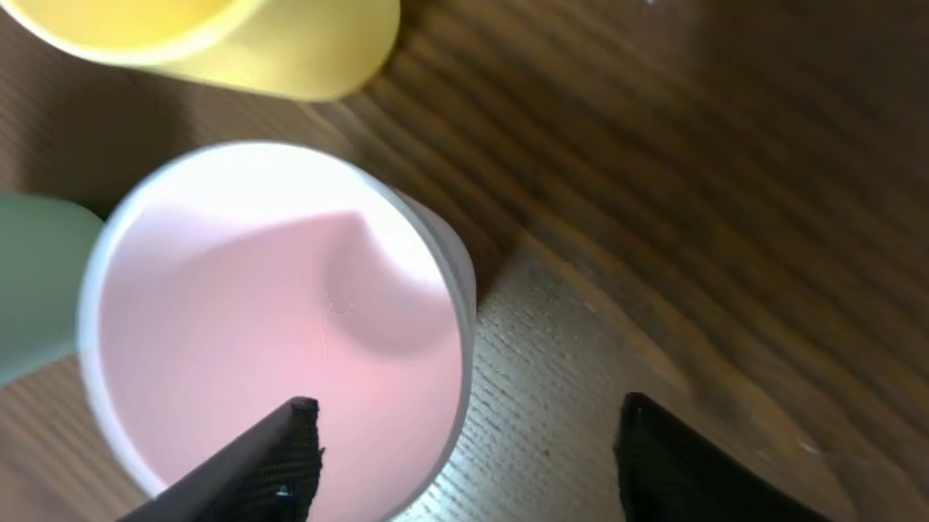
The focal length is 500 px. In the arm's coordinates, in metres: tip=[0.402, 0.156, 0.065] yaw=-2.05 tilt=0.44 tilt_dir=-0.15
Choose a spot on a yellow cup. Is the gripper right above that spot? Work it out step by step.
Yellow cup: at (279, 30)
Spot straight below the gripper: (487, 336)
Error right in the image ≈ -0.037 m
Error up in the image ≈ 0.077 m
Image right, in the arm's axes = (cos(yaw), sin(yaw)) = (cos(-2.05), sin(-2.05)) = (-0.461, -0.887)
Image up, in the arm's axes = (-sin(yaw), cos(yaw)) = (0.887, -0.461)
Move = error right × image right + error up × image up = -0.037 × (-0.461, -0.887) + 0.077 × (0.887, -0.461) = (0.085, -0.003) m
New position = tip + move = (0.402, 0.156) + (0.085, -0.003) = (0.487, 0.153) m
Length of the move = √(0.085² + (-0.003)²) = 0.085 m
Lined up (within 0.02 m)? 0.085 ≥ 0.02, so no
